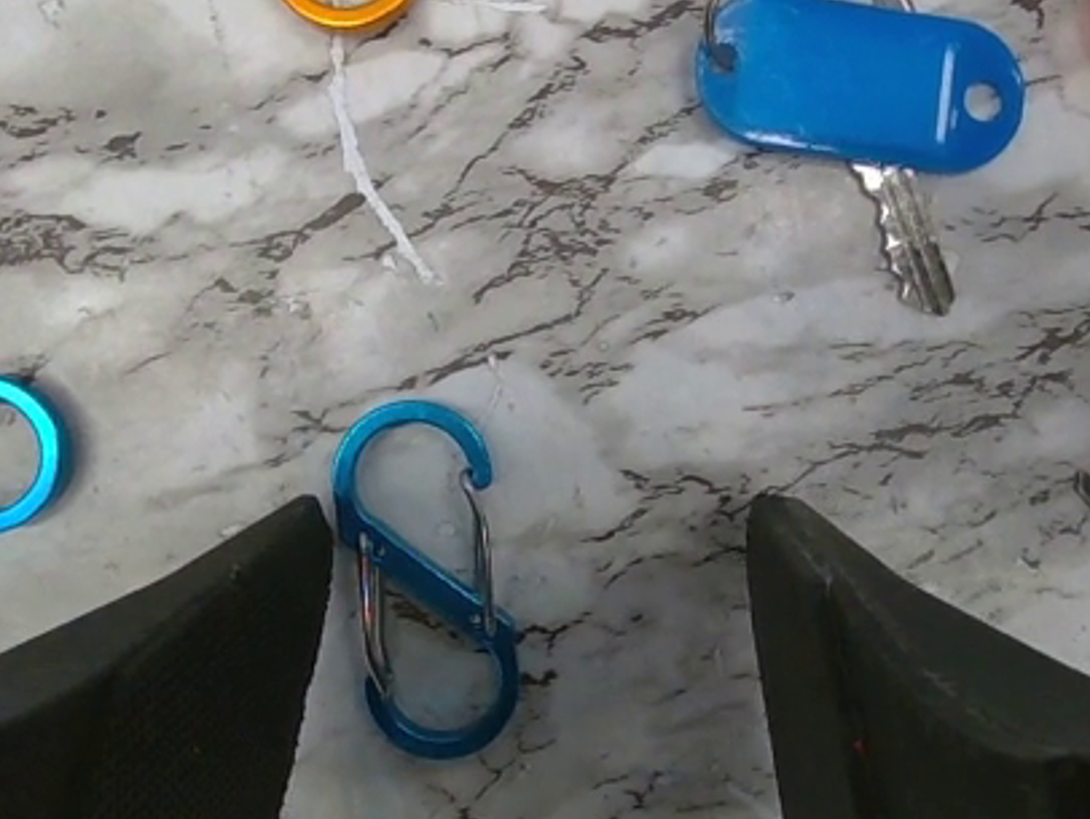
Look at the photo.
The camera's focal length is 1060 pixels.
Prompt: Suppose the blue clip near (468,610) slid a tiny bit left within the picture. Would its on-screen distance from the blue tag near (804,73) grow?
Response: Yes.

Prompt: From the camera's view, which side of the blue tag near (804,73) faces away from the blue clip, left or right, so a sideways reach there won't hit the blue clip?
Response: Right.

